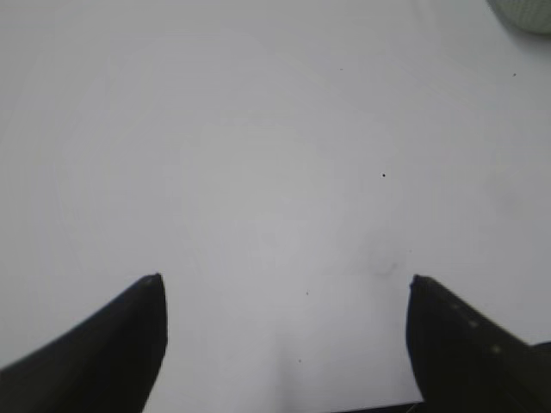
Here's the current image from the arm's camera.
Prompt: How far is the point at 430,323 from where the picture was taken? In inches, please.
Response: Close to 4.0 in.

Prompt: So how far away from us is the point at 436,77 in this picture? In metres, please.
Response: The depth is 0.337 m.

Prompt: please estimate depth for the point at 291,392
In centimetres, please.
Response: 26.5 cm from the camera.

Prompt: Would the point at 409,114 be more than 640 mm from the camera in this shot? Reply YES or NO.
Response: NO

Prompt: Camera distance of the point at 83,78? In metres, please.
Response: That's 0.374 m.

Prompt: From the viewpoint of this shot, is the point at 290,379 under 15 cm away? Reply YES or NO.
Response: NO

